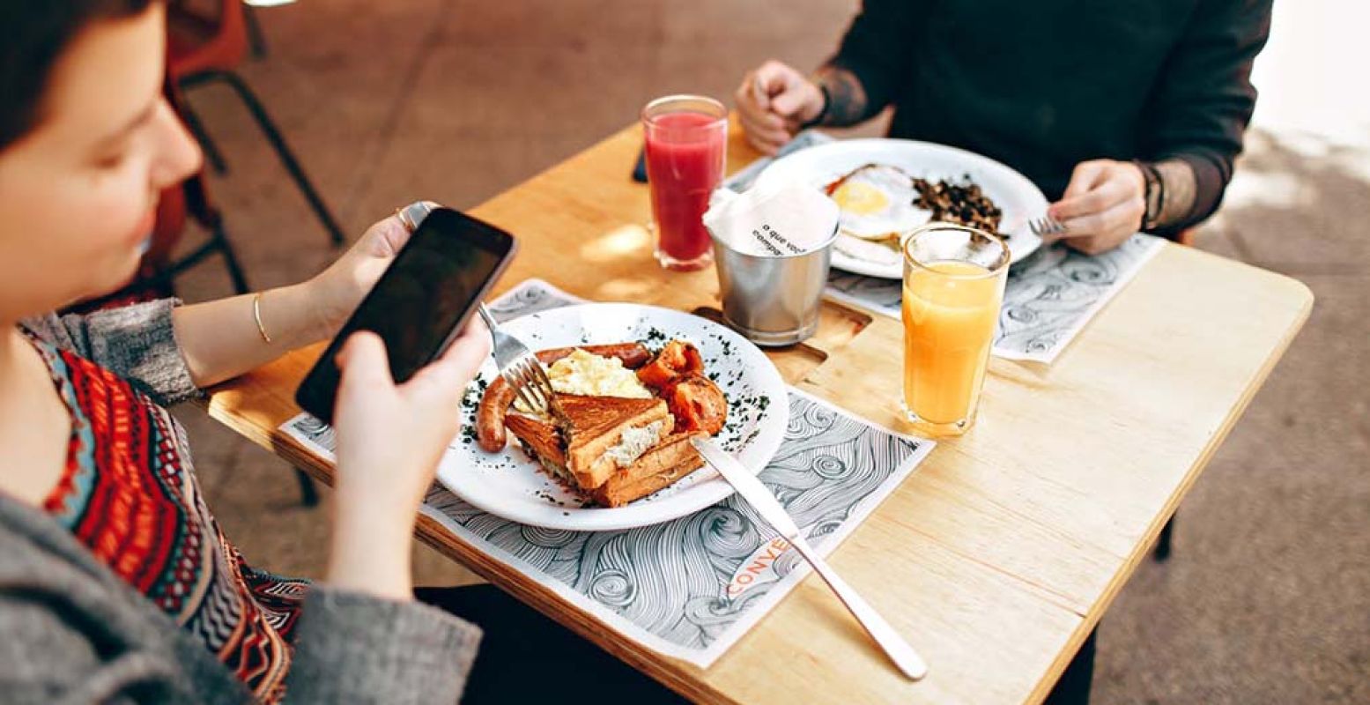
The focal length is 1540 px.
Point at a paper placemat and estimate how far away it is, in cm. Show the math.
Pixel: (699, 549)
Edge pixels: (288, 434), (929, 450)
Span in pixels = sqrt((929 - 288)^2 + (450 - 434)^2) = 641 px
Real span: about 41.7 cm
Depth = focal length * real span / span in pixels = 1540 * 41.7 / 641 = 100.2 cm
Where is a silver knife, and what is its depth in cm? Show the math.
Pixel: (809, 554)
Edge pixels: (696, 436), (923, 675)
Span in pixels = sqrt((923 - 696)^2 + (675 - 436)^2) = 330 px
Real span: about 20.8 cm
Depth = focal length * real span / span in pixels = 1540 * 20.8 / 330 = 97.1 cm
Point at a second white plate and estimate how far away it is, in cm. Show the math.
Pixel: (917, 166)
Edge pixels: (763, 172), (1046, 204)
Span in pixels = sqrt((1046 - 763)^2 + (204 - 172)^2) = 285 px
Real span: about 25.9 cm
Depth = focal length * real span / span in pixels = 1540 * 25.9 / 285 = 140.0 cm
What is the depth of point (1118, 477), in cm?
104.1
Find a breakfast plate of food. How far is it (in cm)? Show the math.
Pixel: (615, 419)
Edge pixels: (440, 465), (780, 377)
Span in pixels = sqrt((780 - 440)^2 + (465 - 377)^2) = 351 px
Real span: about 24.2 cm
Depth = focal length * real span / span in pixels = 1540 * 24.2 / 351 = 106.2 cm
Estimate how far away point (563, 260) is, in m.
1.31
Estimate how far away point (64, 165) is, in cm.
77.1
